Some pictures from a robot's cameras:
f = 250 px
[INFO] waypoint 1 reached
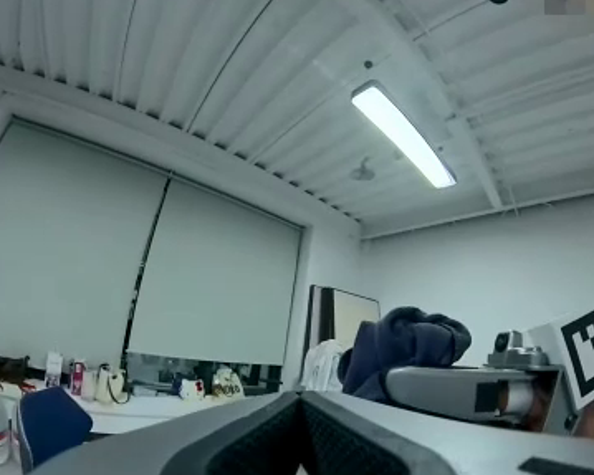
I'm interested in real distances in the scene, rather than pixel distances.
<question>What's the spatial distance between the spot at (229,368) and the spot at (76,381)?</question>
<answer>1.5 m</answer>
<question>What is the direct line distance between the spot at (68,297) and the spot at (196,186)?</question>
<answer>1.6 m</answer>
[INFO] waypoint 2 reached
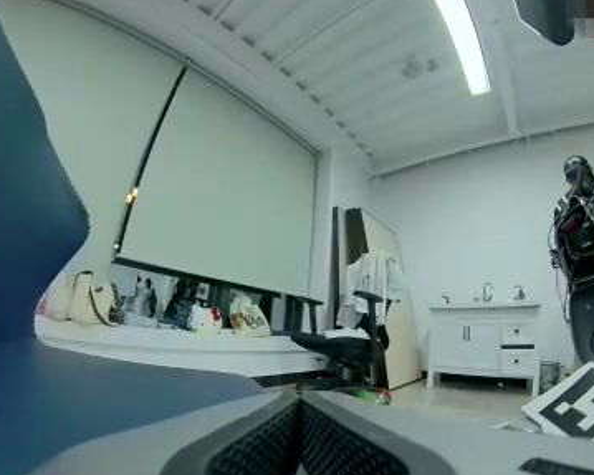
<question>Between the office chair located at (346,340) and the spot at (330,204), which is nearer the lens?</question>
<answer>the office chair located at (346,340)</answer>
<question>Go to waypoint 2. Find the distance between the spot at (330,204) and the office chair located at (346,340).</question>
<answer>1.7 m</answer>
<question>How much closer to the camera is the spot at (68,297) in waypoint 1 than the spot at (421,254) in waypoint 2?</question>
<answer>1.3 m</answer>
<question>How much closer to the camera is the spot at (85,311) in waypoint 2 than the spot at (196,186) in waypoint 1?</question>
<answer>1.6 m</answer>
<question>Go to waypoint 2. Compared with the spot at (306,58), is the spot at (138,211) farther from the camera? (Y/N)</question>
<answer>N</answer>
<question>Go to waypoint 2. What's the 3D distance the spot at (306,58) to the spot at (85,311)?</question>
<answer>2.7 m</answer>
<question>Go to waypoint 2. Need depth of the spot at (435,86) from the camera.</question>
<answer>2.3 m</answer>
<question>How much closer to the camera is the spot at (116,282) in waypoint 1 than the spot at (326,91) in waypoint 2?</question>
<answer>0.7 m</answer>
